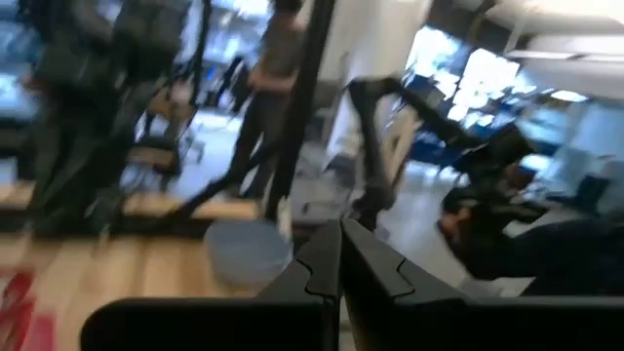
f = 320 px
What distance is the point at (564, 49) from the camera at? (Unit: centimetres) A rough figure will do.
Somewhere near 417 centimetres.
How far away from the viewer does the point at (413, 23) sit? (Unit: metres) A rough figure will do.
3.77 metres or so.
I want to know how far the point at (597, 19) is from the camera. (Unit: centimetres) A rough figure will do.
It's about 381 centimetres away.
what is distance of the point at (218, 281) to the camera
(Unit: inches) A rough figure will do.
Roughly 21 inches from the viewpoint.
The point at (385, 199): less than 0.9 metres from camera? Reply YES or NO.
YES
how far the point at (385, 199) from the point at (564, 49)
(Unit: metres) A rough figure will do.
About 5.00 metres apart.
